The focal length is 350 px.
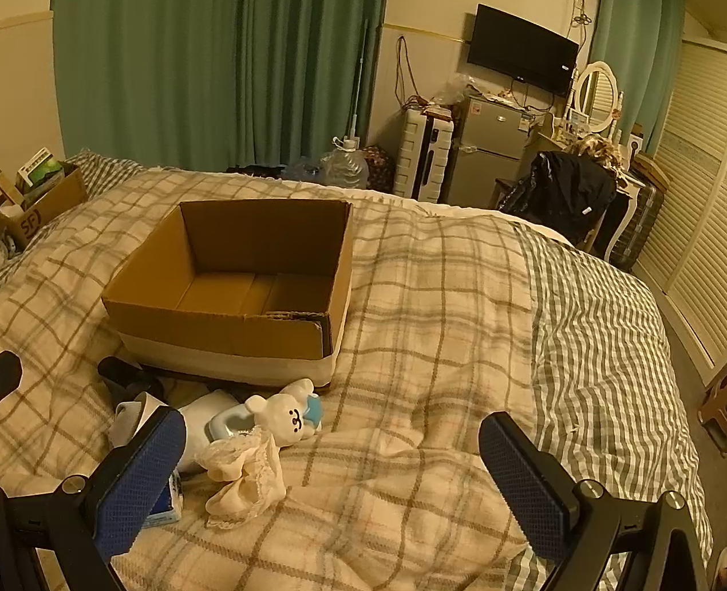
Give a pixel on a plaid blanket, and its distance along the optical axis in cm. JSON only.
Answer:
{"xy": [419, 336], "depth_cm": 38.1}

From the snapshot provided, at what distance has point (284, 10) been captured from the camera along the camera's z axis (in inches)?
67.70

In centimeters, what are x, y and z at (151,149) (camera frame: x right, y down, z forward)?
(-94.1, -67.7, 128.8)

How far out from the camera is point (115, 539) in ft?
0.162

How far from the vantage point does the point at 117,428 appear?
0.225 m

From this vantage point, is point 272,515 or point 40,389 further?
point 40,389

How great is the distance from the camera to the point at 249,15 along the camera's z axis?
1694mm

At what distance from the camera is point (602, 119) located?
1.850 meters

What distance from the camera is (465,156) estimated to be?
6.235 ft

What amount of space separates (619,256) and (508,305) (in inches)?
96.29

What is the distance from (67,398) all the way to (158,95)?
59.83 inches

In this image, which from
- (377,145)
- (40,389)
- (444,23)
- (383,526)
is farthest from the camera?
(377,145)

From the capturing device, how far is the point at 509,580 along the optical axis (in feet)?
0.624

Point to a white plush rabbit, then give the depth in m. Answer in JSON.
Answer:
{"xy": [286, 416], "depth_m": 0.263}

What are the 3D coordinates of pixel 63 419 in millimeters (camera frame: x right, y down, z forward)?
(-301, 124, 244)

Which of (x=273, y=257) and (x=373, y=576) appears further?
(x=273, y=257)

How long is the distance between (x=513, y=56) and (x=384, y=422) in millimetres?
2395

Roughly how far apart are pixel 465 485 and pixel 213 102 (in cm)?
225.6

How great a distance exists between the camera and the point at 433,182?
198.8 cm
